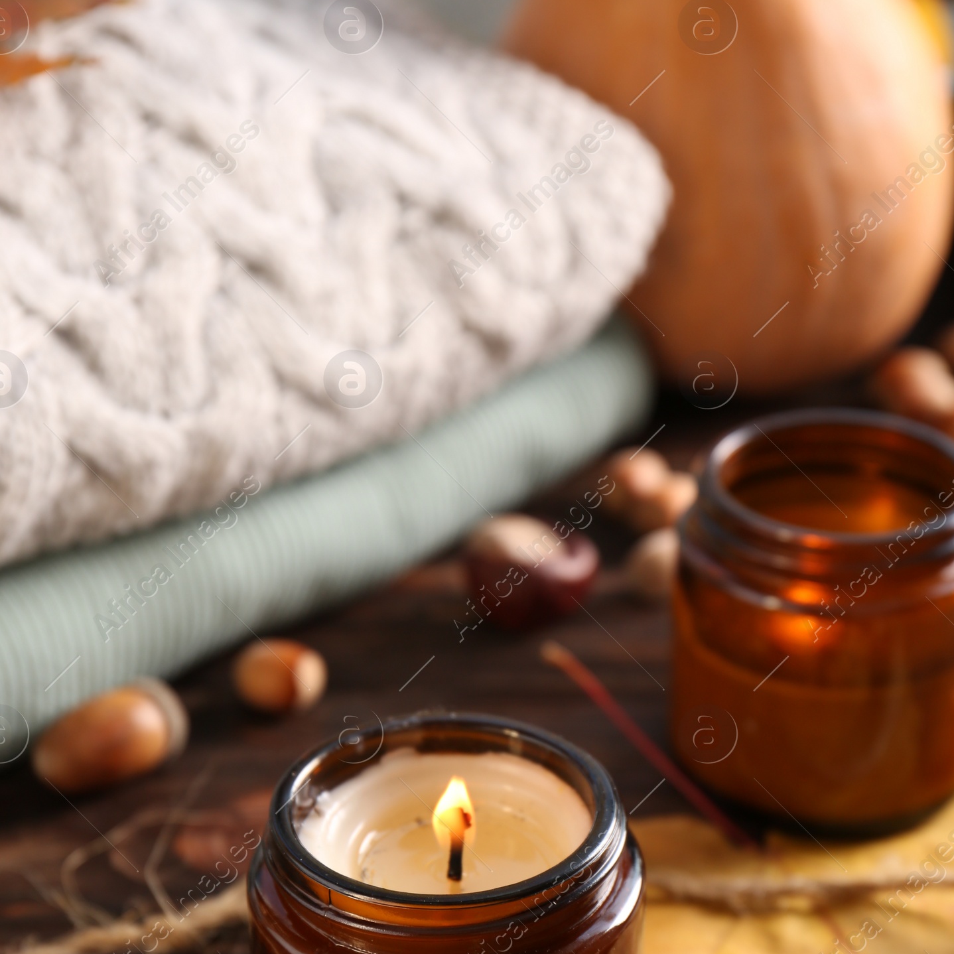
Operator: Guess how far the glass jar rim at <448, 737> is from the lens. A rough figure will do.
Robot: 16 inches
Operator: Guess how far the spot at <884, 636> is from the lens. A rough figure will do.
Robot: 18 inches
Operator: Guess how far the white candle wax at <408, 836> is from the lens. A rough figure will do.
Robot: 16 inches
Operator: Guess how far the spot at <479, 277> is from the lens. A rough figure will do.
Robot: 22 inches
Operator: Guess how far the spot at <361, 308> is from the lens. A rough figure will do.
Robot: 21 inches
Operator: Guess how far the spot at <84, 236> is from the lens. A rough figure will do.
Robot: 19 inches
